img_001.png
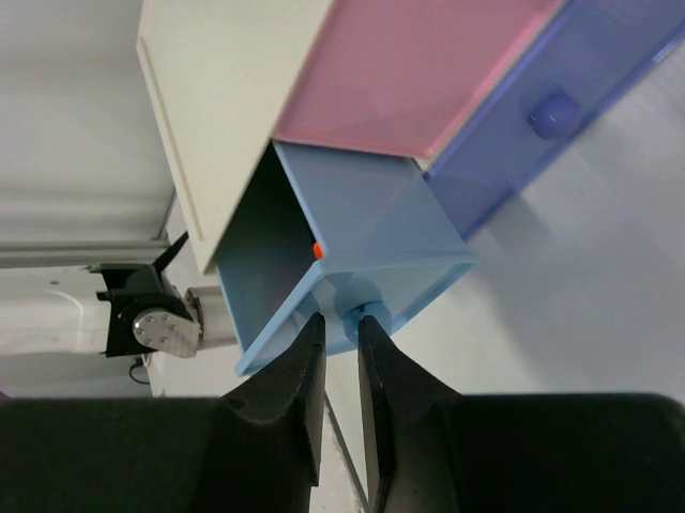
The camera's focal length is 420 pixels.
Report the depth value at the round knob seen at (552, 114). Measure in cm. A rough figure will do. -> About 18 cm.
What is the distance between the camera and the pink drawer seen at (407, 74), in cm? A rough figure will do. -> About 14 cm.
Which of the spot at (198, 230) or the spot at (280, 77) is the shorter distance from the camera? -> The spot at (280, 77).
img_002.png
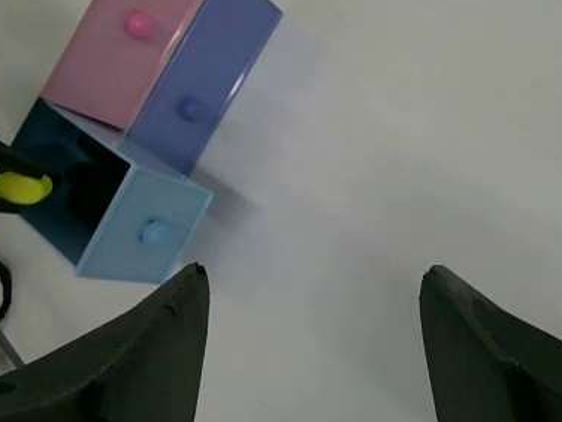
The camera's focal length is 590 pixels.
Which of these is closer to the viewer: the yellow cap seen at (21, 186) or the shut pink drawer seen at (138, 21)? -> The yellow cap.
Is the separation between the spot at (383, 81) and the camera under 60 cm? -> Yes.
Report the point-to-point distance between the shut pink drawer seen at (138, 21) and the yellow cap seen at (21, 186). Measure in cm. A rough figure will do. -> About 15 cm.
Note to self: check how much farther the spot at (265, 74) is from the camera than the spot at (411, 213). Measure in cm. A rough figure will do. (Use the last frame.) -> About 10 cm.
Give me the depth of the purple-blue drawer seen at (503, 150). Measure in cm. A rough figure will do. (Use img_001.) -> About 19 cm.
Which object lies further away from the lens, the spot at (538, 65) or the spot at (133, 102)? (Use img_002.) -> The spot at (133, 102).
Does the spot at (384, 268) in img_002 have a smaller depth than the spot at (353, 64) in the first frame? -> No.
